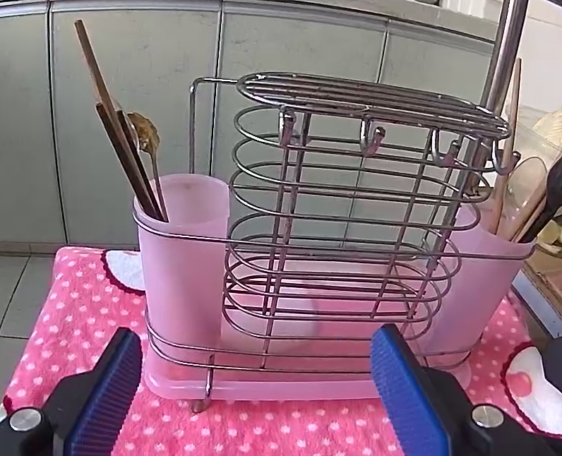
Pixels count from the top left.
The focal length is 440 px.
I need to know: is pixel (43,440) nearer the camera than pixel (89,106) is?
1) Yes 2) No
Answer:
1) Yes
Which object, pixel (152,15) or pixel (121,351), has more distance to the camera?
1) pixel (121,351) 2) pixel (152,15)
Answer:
2) pixel (152,15)
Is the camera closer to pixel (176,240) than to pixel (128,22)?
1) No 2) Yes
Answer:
2) Yes
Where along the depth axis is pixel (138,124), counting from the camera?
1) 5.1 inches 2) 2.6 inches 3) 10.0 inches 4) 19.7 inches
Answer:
3) 10.0 inches
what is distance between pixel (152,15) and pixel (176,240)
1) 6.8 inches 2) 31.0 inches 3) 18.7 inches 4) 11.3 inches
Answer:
2) 31.0 inches
